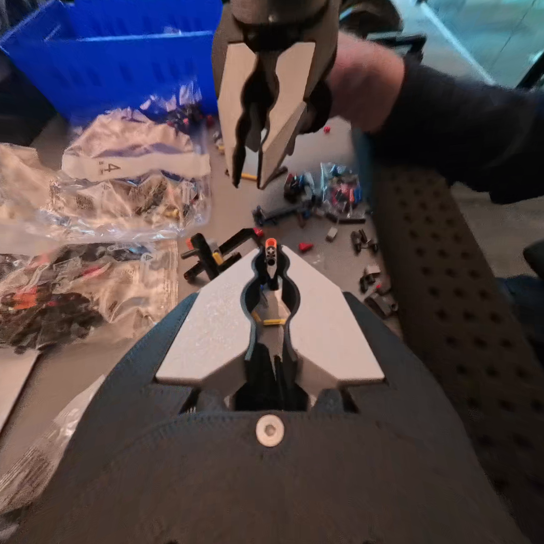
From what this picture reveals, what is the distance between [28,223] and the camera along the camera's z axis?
0.785 feet

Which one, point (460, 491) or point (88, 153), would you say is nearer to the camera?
point (460, 491)

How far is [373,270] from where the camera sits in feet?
0.764

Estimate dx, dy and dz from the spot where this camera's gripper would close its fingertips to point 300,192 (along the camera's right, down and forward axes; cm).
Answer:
(3.7, -8.8, 14.5)

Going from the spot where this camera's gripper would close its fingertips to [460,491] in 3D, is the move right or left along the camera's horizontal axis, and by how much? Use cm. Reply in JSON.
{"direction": "right", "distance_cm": 3.4}

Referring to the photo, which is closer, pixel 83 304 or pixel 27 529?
pixel 27 529

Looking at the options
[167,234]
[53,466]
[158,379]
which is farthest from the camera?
[167,234]

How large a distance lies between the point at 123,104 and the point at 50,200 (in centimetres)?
18.9

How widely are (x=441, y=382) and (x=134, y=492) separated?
20.4 centimetres

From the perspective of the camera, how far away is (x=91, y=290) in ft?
0.729

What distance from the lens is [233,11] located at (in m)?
0.167

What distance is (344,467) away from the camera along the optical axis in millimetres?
44

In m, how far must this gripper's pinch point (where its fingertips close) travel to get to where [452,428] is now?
0.119

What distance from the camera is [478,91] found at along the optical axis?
0.247 metres

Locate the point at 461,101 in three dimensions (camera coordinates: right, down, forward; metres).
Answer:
(0.205, -0.185, 0.247)

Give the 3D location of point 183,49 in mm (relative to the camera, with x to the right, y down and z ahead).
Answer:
(-119, -299, 307)

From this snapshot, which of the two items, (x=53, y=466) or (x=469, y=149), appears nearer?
(x=53, y=466)

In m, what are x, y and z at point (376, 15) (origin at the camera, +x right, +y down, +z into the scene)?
(0.157, -0.387, 0.345)

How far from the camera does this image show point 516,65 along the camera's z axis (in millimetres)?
1996

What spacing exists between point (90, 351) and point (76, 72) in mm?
387

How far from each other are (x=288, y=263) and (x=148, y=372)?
7.5 centimetres

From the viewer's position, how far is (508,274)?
1.033 metres

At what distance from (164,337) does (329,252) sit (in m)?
0.208

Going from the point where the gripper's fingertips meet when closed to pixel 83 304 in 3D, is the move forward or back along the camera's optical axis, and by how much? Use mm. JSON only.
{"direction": "forward", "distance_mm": 64}

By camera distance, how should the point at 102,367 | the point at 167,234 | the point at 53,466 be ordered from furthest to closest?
the point at 167,234 > the point at 102,367 > the point at 53,466

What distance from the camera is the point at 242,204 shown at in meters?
0.290

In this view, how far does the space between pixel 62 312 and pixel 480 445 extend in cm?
34.3
